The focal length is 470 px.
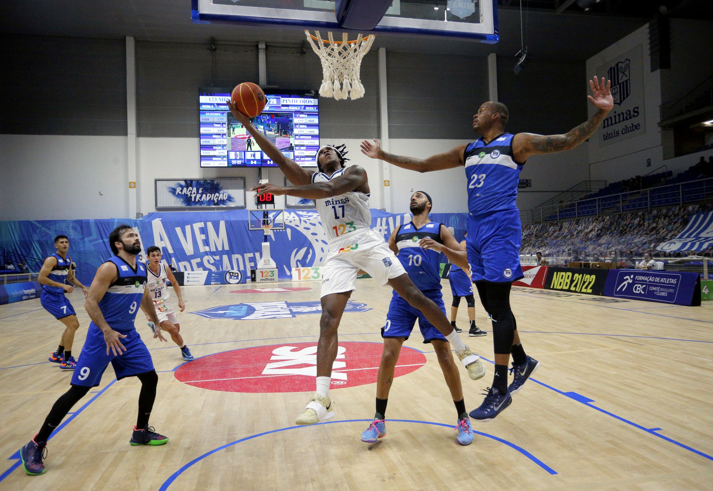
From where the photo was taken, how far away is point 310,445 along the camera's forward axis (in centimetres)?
343

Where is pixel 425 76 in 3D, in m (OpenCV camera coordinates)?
(3.69, -8.99, 25.19)

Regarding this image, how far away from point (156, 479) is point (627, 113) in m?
27.4

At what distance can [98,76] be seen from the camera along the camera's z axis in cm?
2238

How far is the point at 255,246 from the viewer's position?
883 inches

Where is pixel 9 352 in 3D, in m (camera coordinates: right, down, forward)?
(-5.36, 1.65, 7.32)

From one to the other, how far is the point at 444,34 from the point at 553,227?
770 inches

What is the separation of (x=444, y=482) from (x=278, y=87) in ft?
74.0

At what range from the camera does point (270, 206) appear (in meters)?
23.0

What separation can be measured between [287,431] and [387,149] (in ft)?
72.1

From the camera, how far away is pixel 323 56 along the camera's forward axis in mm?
14219

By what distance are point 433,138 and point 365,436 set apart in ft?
76.3

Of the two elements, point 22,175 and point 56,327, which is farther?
point 22,175

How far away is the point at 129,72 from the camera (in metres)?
22.2

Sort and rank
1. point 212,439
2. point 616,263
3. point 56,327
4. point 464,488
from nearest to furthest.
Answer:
point 464,488
point 212,439
point 56,327
point 616,263

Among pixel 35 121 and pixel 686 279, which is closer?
pixel 686 279

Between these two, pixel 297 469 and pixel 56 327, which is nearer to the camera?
pixel 297 469

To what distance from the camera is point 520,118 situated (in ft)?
86.1

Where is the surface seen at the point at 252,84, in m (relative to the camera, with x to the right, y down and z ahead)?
(-0.79, -1.23, 3.60)

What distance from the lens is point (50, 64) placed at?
72.2ft

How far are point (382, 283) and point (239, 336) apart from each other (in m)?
5.04

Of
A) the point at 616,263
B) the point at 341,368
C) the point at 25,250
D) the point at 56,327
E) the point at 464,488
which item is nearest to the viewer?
the point at 464,488

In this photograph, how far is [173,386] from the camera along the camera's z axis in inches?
203
